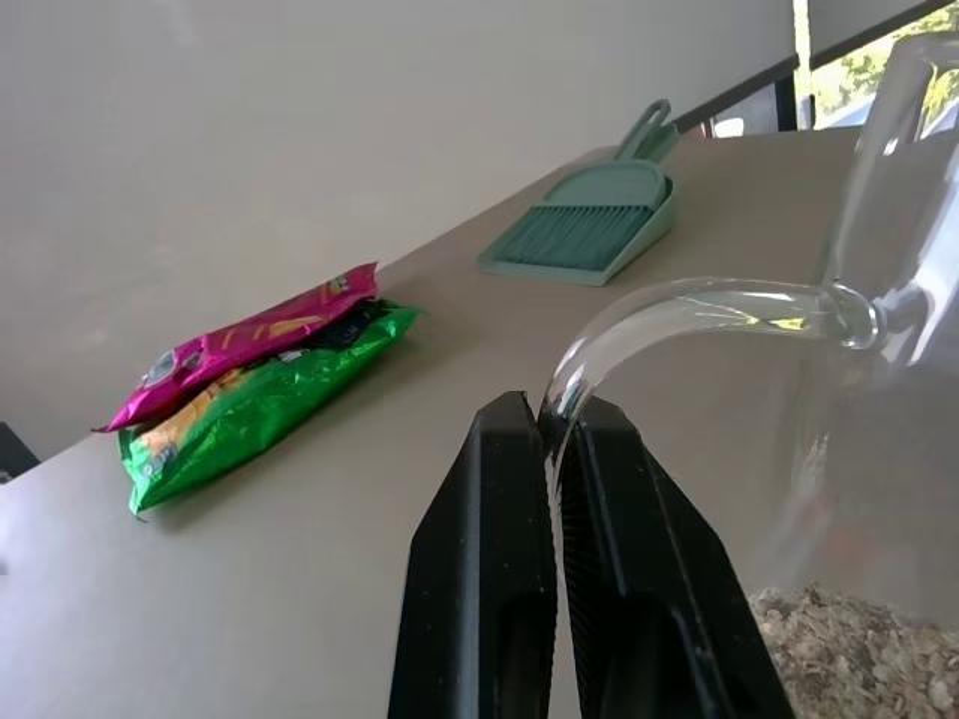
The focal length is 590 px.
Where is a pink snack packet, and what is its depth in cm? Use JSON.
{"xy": [246, 342], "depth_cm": 38.7}
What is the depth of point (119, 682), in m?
0.22
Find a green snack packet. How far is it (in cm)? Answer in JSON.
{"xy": [262, 402], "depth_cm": 33.8}
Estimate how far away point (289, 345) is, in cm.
38.0
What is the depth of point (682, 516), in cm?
6.8
